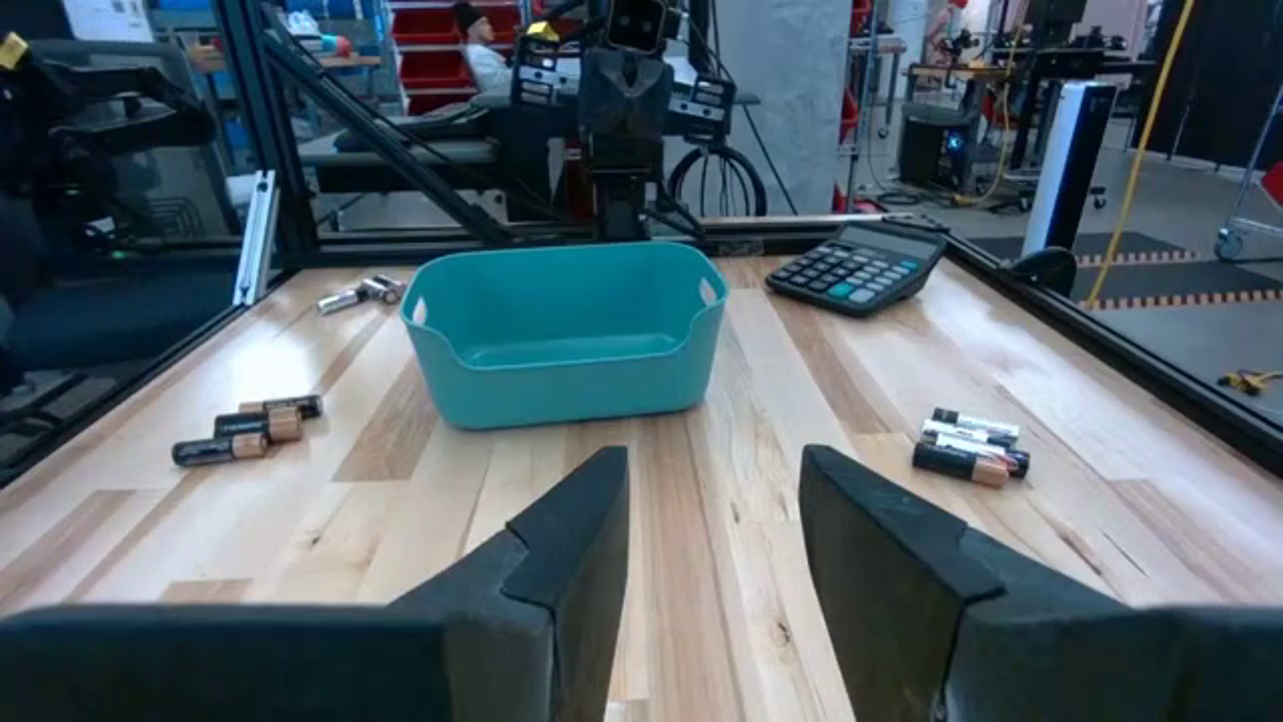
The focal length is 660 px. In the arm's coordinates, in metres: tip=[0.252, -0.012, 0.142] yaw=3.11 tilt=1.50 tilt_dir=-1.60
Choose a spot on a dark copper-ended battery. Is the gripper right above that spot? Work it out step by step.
Dark copper-ended battery: pixel (203, 452)
Going straight down, the gripper lands: below the image
Gap right in the image ~ -0.280 m
Gap up in the image ~ 0.235 m
Image right, in the arm's axes = (cos(yaw), sin(yaw)) = (cos(3.11), sin(3.11)) = (-1.000, 0.032)
Image up, in the arm's axes = (-sin(yaw), cos(yaw)) = (-0.032, -1.000)
Move = gap right * image right + gap up * image up = -0.280 * (-1.000, 0.032) + 0.235 * (-0.032, -1.000) = (0.272, -0.244) m
Goal = tip + move = (0.252, -0.012) + (0.272, -0.244) = (0.524, -0.256) m
Length of the move = sqrt(0.272**2 + (-0.244)**2) = 0.365 m
Lined up (within 0.02 m)? 0.365 >= 0.02, so no
